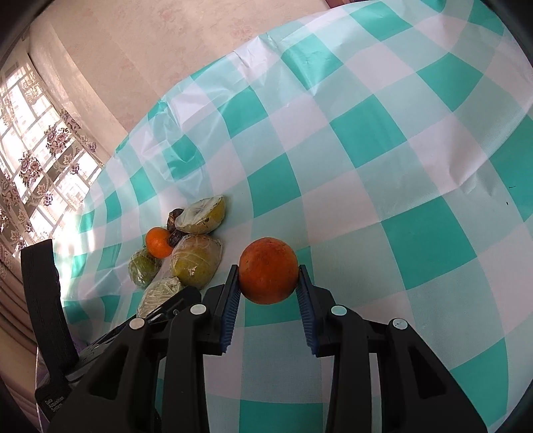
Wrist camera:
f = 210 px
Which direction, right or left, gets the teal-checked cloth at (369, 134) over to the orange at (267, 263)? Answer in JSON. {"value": "left"}
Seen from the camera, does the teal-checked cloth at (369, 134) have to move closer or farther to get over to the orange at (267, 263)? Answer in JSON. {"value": "closer"}
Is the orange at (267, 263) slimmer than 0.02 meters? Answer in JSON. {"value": false}
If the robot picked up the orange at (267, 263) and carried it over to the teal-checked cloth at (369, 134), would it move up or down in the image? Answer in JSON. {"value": "up"}
